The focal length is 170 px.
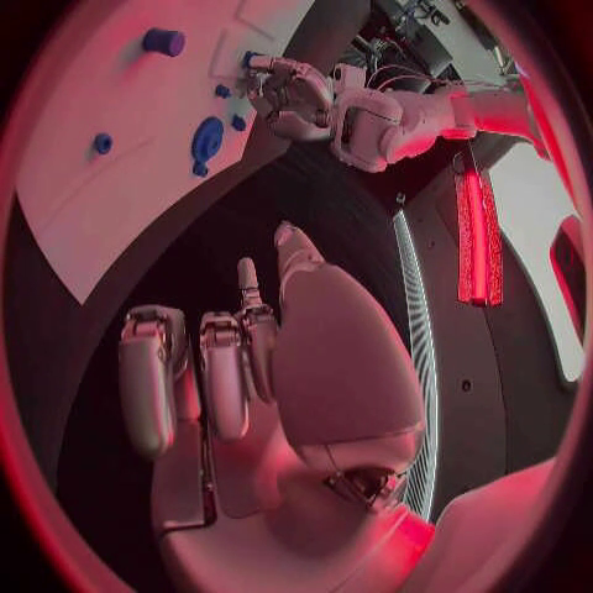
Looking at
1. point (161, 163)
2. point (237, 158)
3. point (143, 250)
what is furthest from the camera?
point (237, 158)

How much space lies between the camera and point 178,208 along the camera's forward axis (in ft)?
0.84

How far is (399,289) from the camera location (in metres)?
1.56

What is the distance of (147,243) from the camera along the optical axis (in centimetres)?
21.5

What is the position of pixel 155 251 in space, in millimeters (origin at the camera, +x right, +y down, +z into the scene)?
(-255, -67, 245)

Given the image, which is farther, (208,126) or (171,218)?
(171,218)

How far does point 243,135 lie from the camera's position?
286mm

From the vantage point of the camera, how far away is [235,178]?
0.41 metres

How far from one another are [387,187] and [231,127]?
2.94m

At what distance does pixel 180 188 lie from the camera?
0.702 ft

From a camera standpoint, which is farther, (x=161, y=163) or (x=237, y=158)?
(x=237, y=158)

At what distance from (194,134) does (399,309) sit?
172.5 centimetres

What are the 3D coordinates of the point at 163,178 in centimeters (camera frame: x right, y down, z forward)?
(-17.5, -12.9, 16.5)

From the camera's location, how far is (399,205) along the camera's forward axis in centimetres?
241.6

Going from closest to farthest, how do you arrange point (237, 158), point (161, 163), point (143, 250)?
point (161, 163)
point (143, 250)
point (237, 158)

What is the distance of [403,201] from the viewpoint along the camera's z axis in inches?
92.60

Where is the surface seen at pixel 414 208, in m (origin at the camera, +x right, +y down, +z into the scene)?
(1.993, -1.150, 2.131)

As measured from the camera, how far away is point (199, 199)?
0.31 meters

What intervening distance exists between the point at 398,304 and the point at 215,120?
1.71 meters

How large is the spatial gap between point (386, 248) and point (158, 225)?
6.586ft

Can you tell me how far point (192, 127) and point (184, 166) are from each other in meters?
0.05

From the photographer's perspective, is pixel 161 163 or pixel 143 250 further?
pixel 143 250

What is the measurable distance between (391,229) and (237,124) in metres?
2.54
